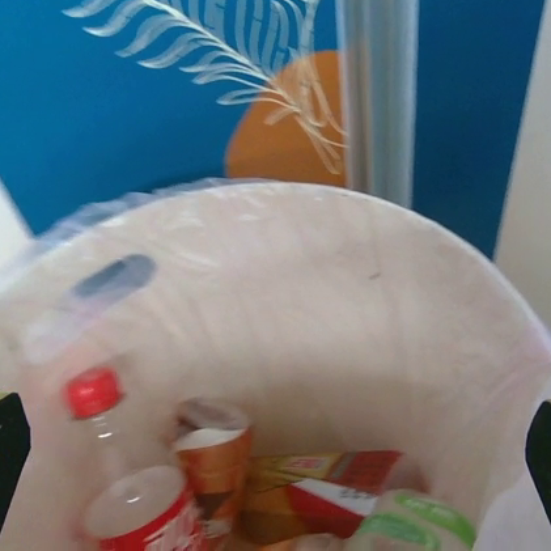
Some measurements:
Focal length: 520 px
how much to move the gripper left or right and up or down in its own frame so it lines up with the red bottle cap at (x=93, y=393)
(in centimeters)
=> 10.2 left / 13.7 down
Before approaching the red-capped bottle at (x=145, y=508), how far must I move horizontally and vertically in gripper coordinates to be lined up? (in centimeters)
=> 7.2 left / 19.2 down
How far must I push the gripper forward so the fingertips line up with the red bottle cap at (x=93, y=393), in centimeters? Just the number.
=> 14.9
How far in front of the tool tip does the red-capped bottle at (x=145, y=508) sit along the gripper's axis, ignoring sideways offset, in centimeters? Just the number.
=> 11.7
